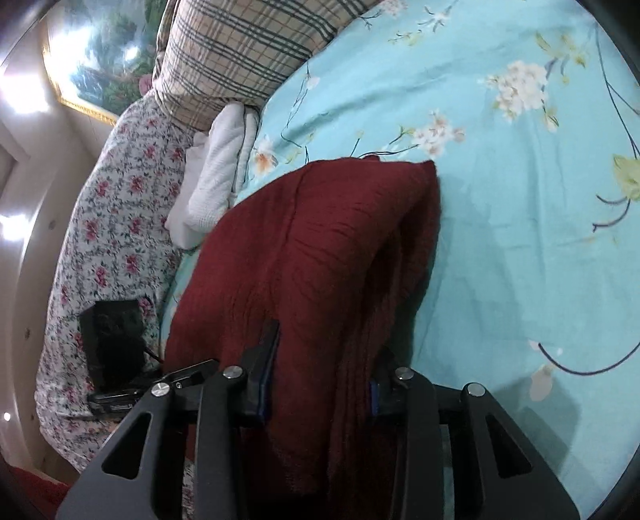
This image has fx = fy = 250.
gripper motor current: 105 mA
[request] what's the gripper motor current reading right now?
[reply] 105 mA
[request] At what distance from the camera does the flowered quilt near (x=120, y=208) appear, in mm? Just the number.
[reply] 470
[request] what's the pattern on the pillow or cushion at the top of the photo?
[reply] it has a plaid pattern of dark lines on a beige background.
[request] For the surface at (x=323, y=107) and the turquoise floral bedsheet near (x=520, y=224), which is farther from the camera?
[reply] surface at (x=323, y=107)
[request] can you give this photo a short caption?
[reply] robot gripper holding a dark red knit over a bed
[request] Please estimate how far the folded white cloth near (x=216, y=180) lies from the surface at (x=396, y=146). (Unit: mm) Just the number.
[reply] 398
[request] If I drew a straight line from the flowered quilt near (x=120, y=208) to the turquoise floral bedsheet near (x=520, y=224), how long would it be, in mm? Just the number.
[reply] 725
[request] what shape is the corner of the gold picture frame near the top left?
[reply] a right-angled corner
